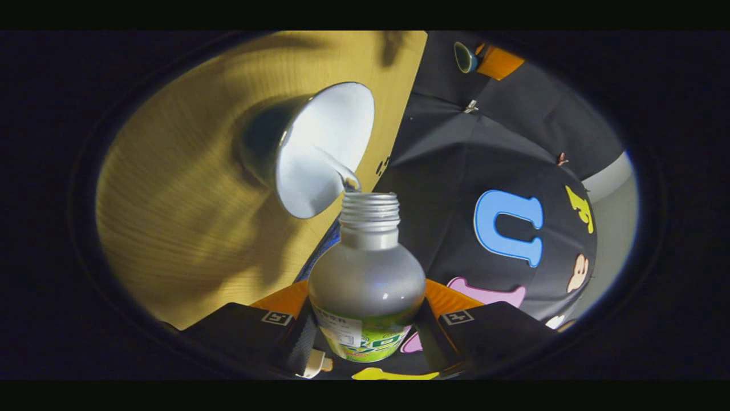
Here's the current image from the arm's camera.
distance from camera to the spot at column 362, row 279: 85 millimeters.
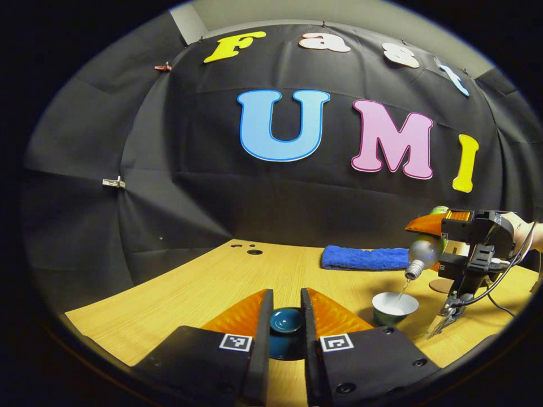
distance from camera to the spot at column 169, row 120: 575 millimeters.
